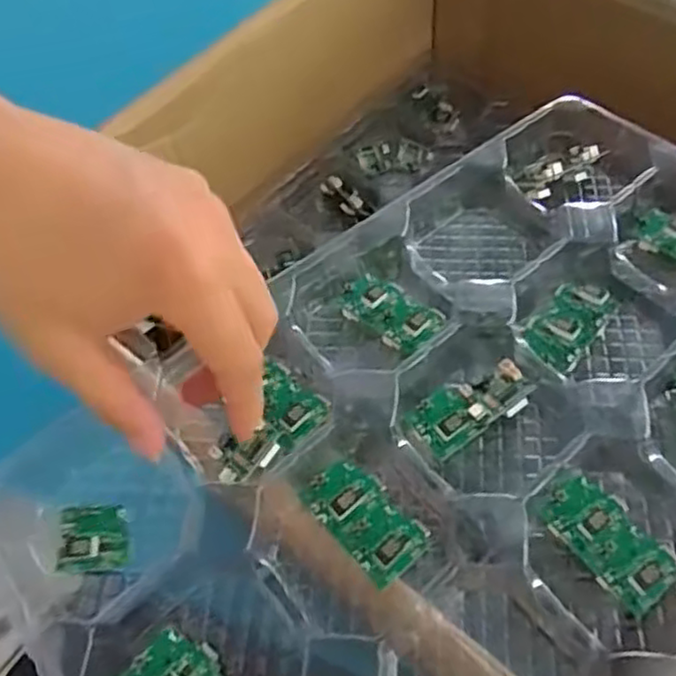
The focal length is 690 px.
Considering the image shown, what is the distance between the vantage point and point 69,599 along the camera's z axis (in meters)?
0.308

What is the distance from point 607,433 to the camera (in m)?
0.324

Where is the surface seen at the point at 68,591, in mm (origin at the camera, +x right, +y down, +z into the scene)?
(-115, 109, 310)

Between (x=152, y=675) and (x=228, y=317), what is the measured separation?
0.158 m

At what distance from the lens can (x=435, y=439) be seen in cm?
32.4

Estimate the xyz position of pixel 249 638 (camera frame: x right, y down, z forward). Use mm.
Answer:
(-37, 126, 297)

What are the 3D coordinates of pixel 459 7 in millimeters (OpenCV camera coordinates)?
(112, -305, 616)

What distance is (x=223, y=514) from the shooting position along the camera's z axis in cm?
31.9

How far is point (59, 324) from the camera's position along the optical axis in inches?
9.07

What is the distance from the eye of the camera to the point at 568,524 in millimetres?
296

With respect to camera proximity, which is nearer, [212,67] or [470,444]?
[470,444]

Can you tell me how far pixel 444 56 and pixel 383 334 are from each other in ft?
1.347

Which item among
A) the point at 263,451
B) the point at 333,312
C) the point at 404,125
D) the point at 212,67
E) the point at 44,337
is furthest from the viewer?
the point at 404,125

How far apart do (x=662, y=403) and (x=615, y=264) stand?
8.7cm

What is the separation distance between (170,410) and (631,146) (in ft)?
1.051

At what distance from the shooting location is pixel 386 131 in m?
0.646

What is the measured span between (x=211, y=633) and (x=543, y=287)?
242 mm

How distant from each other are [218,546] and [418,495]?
0.303 ft

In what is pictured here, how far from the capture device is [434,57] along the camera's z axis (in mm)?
656

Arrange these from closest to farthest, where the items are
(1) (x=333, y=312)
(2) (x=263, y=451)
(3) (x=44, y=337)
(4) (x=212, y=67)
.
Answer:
(3) (x=44, y=337)
(2) (x=263, y=451)
(1) (x=333, y=312)
(4) (x=212, y=67)

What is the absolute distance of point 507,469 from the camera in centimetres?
32.0

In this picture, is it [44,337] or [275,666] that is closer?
[44,337]

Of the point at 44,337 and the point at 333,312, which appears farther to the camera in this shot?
the point at 333,312
